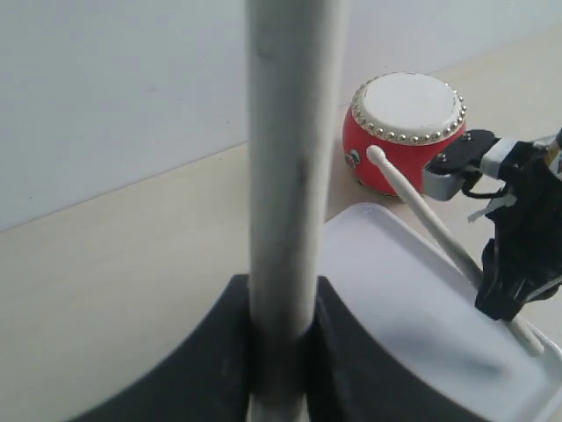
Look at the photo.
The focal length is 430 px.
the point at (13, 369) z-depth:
0.443m
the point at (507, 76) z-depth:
0.694m
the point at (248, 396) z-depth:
0.098m
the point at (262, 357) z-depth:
0.094m
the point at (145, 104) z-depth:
0.540m
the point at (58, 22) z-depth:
0.440m
